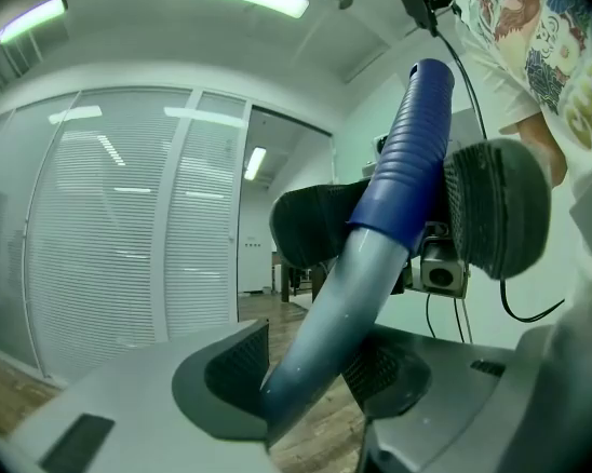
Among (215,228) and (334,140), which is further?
(334,140)

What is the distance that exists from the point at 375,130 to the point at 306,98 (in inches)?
37.63

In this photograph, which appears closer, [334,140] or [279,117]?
[279,117]

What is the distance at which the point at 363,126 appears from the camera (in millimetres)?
1196

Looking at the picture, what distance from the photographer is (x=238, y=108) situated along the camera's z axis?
1162mm

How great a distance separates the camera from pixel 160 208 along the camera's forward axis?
33.40 inches

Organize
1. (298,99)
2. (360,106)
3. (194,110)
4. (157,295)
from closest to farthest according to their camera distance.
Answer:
(157,295) < (194,110) < (360,106) < (298,99)

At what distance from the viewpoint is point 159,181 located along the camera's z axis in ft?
2.817

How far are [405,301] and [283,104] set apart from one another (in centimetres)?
198.7

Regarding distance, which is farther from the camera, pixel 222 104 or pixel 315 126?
pixel 315 126

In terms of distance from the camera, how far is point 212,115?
3.451ft

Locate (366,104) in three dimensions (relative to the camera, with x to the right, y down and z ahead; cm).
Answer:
(62.1, -116.9, 114.0)

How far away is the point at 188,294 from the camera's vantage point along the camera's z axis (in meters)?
0.876

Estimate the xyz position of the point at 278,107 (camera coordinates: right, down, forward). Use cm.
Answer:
(-16.9, -123.2, 131.4)

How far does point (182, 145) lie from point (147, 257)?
2.620 ft

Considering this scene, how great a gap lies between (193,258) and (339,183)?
1.373 m

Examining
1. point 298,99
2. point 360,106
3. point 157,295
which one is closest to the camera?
point 157,295

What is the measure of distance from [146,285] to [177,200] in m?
0.573

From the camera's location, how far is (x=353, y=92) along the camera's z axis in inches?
78.28

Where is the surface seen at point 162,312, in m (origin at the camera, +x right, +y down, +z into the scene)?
(-0.818, 0.465, 0.779)

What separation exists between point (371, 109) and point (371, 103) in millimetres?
70

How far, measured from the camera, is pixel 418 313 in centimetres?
82.0

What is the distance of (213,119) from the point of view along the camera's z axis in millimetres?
1056
